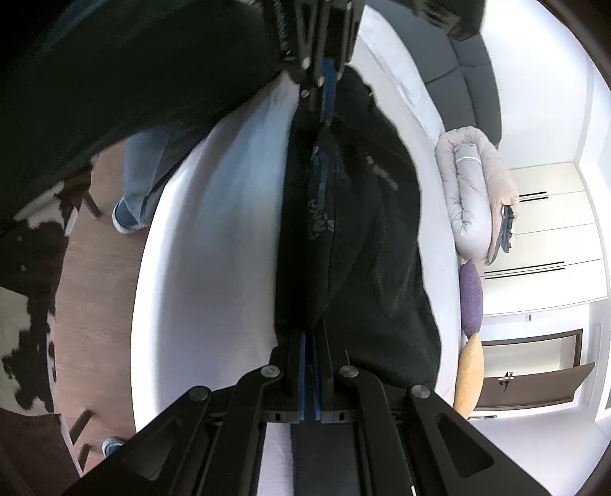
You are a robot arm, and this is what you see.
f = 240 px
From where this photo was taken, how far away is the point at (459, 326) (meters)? 0.895 m
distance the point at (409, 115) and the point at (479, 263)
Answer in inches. 34.1 in
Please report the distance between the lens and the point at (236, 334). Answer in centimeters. 11.6 cm
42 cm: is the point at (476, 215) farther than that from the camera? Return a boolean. true
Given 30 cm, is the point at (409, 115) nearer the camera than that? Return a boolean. false
